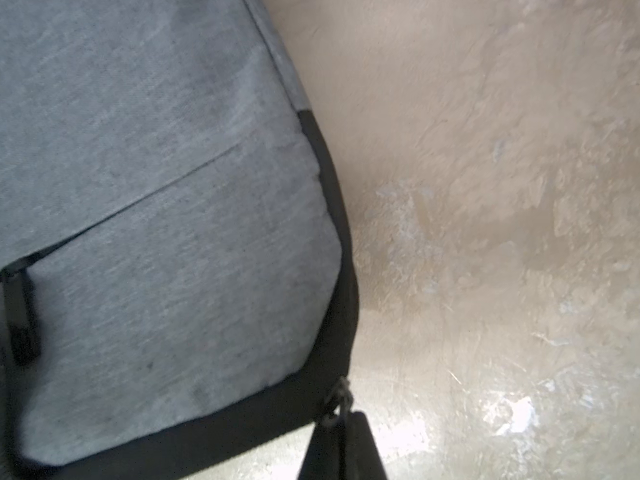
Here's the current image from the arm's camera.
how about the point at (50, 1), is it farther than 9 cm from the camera yes
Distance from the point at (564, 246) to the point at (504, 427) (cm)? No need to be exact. about 9 cm
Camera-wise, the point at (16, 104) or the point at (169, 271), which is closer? the point at (169, 271)
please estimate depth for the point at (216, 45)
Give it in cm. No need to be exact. about 14 cm
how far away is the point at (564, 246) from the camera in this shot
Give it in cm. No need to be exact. about 15 cm
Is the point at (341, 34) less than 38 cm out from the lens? yes
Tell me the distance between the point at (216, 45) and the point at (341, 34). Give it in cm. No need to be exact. about 6 cm
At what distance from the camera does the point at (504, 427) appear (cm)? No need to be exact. about 15 cm
